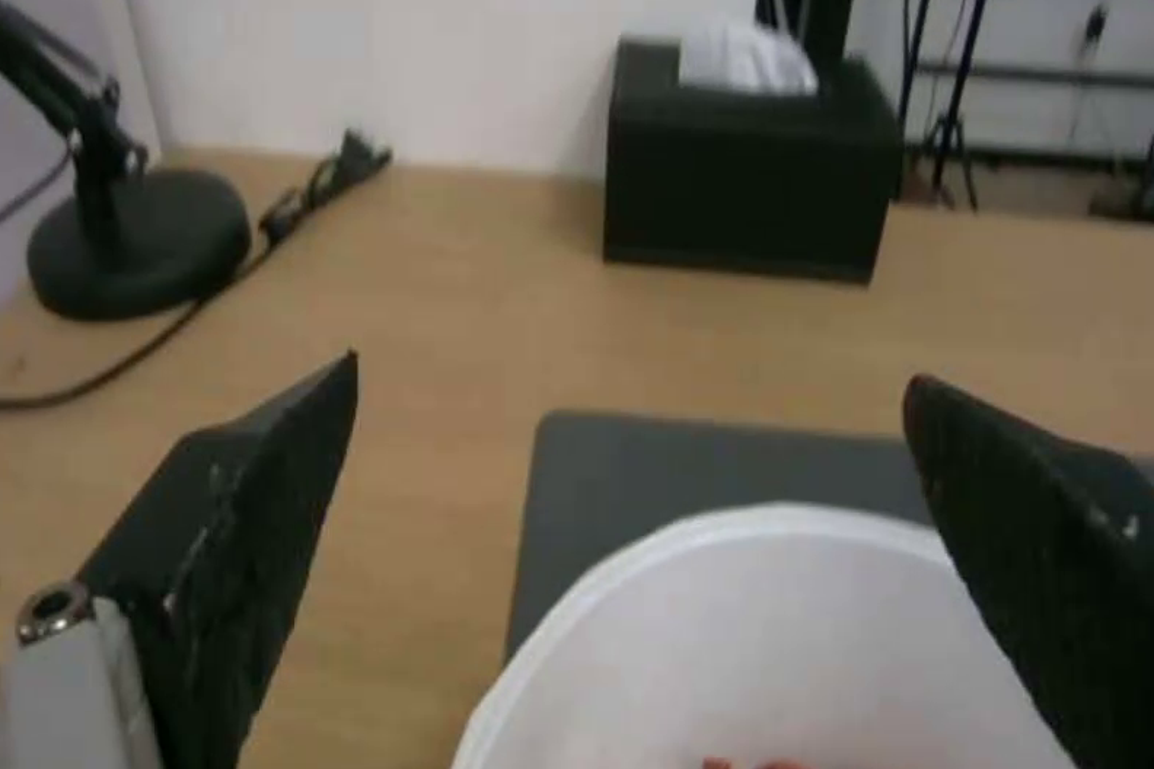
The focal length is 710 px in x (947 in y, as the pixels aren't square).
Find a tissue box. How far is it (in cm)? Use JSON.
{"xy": [756, 182], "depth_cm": 49.8}
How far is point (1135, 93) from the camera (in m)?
2.600
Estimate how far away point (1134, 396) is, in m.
0.446
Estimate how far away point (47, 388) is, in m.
0.433
